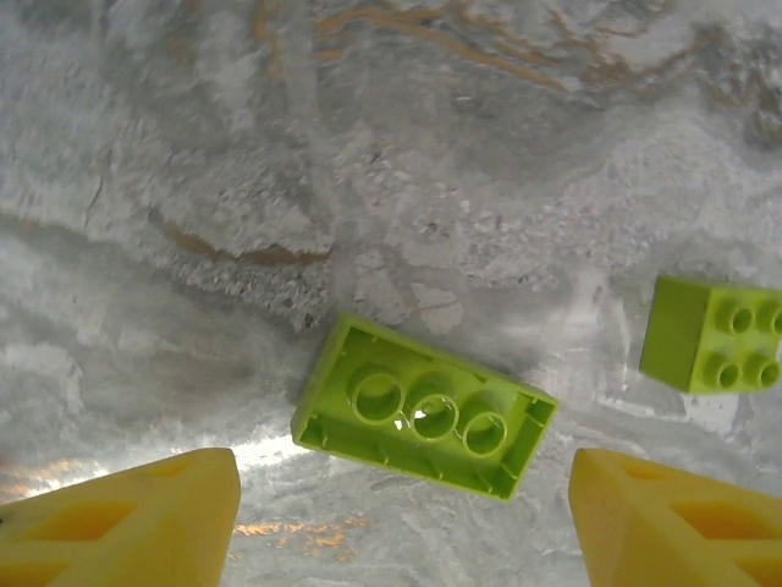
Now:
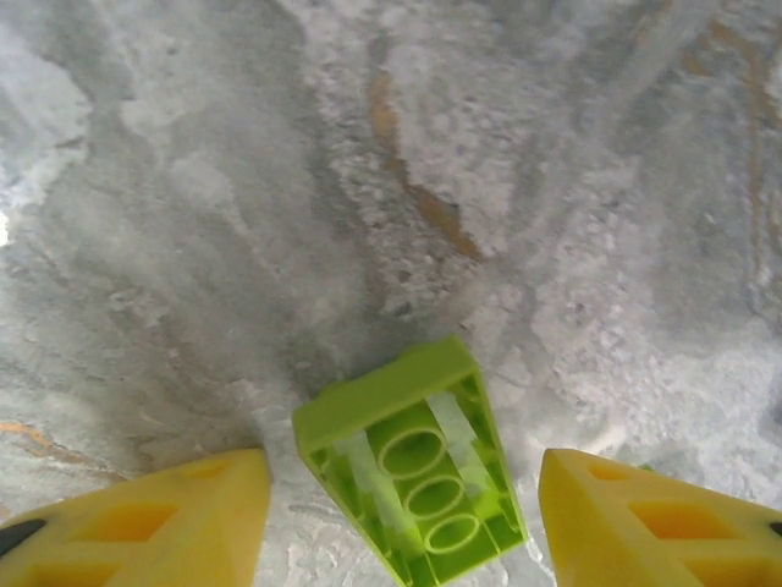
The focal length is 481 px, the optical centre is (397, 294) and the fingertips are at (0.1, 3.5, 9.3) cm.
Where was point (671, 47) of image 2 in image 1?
[305, 60]
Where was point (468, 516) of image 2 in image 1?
[479, 416]
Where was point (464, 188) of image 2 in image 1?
[270, 232]
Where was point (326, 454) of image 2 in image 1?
[322, 435]
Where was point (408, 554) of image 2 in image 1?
[485, 471]
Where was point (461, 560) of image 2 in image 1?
[524, 448]
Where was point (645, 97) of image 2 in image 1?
[322, 93]
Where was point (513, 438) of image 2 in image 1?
[493, 339]
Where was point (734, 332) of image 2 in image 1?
[602, 133]
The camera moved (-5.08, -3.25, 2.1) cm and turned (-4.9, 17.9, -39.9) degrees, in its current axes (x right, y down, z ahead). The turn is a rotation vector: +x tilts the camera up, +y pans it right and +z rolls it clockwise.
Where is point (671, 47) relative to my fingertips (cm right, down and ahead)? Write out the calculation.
Same point in image 1: (305, 60)
Lens distortion: small
Without the rotation = (305, 60) rotated by (4.9, -17.9, 39.9) degrees = (354, -64)
Disparity in x = 354 - 671 = -317 px
Pixels from centre = 354 - 397 = -43 px
Depth = (focal length × move right - pixels from centre × move ahead) / disparity = (481 × (-5.08) - (-43) × 2.1) / (-317) = (-2443.48 - (-90.3)) / (-317) = -2353.18 / (-317) = 7.4 cm
Right of the camera = (x - centre x) × depth / focal length = (671 - 397) × 7.4 / 481 = 4.2 cm
Down from the camera = (y - centre y) × depth / focal length = (47 - 294) × 7.4 / 481 = -3.8 cm
Offset = (right, down, depth) - fingertips = (4.2, -3.8, 7.4) - (0.1, 3.5, 9.3) = (4.1, -7.3, -1.9) cm
Between the fingers? no
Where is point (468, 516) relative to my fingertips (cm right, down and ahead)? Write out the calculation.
Same point in image 1: (479, 416)
Lens distortion: small
Without the rotation = (479, 416) rotated by (4.9, -17.9, 39.9) degrees = (255, 351)
Disparity in x = 255 - 468 = -213 px
Pixels from centre = 255 - 397 = -142 px
Depth = (focal length × move right - pixels from centre × move ahead) / disparity = (481 × (-5.08) - (-142) × 2.1) / (-213) = (-2443.48 - (-298.2)) / (-213) = -2145.28 / (-213) = 10.1 cm
Right of the camera = (x - centre x) × depth / focal length = (468 - 397) × 10.1 / 481 = 1.5 cm
Down from the camera = (y - centre y) × depth / focal length = (516 - 294) × 10.1 / 481 = 4.7 cm
Offset = (right, down, depth) - fingertips = (1.5, 4.7, 10.1) - (0.1, 3.5, 9.3) = (1.4, 1.2, 0.8) cm
Between the fingers? maybe
